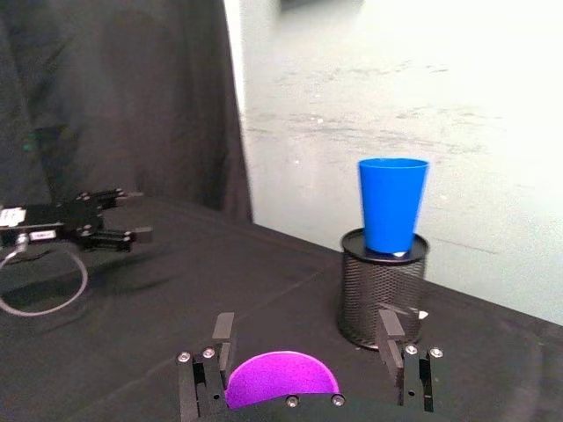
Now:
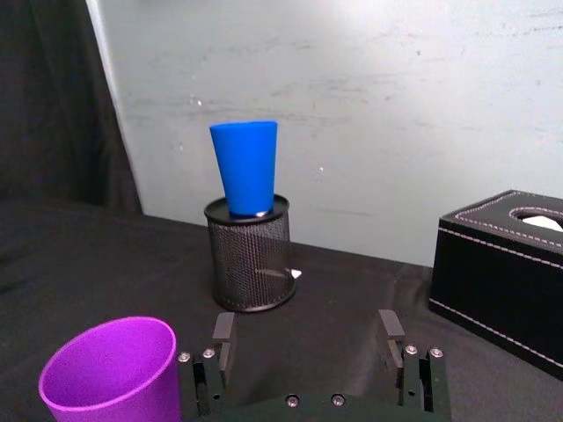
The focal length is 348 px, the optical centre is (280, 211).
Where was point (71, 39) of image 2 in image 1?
[213, 60]
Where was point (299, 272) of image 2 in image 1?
[426, 314]
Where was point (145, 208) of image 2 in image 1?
[255, 216]
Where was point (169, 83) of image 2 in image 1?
[293, 101]
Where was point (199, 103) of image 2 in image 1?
[320, 120]
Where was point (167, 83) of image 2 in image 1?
[291, 101]
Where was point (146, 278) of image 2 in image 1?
[270, 293]
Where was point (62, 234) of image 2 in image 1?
[194, 237]
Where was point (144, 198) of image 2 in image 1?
[255, 206]
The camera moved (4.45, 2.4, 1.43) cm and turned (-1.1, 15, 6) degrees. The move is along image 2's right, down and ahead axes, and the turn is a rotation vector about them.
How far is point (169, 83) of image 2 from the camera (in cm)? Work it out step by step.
Same point in image 1: (293, 101)
Lens distortion: small
Corrected for the turn = (293, 101) rotated by (1.1, -15, -6) degrees = (188, 94)
Parallax in x = 188 - 169 = 19 px
Pixels from centre = 188 - 280 = -92 px
Depth = (focal length * move right - pixels from centre * move ahead) / parallax = (348 * 4.45 - (-92) * 1.43) / 19 = (1548.6 - (-131.56)) / 19 = 1680.16 / 19 = 88.4 cm
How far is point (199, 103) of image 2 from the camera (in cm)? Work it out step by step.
Same point in image 1: (320, 120)
Lens distortion: small
Corrected for the turn = (320, 120) rotated by (1.1, -15, -6) degrees = (218, 113)
Parallax in x = 218 - 199 = 19 px
Pixels from centre = 218 - 280 = -62 px
Depth = (focal length * move right - pixels from centre * move ahead) / parallax = (348 * 4.45 - (-62) * 1.43) / 19 = (1548.6 - (-88.66)) / 19 = 1637.26 / 19 = 86.2 cm
